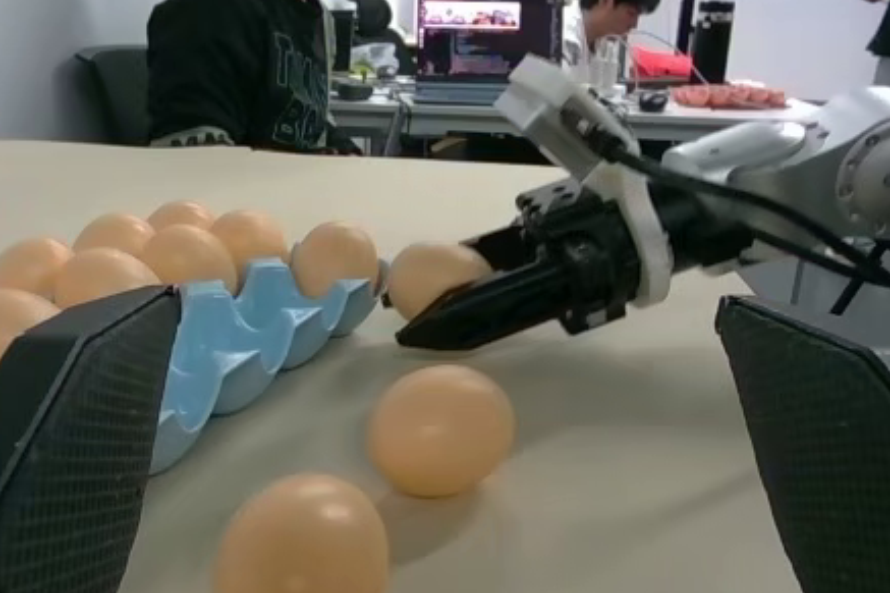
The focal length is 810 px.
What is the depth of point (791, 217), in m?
0.328
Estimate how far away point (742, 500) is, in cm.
24.5
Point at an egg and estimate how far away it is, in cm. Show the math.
Location: (300, 573)
Edge pixels: (214, 572), (387, 572)
Apparent span = 387 − 214 = 173 px
Real span ≈ 3.9 cm
Depth = focal length × real span ÷ apparent span = 810 × 3.9 ÷ 173 = 18.3 cm
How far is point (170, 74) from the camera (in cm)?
103.2
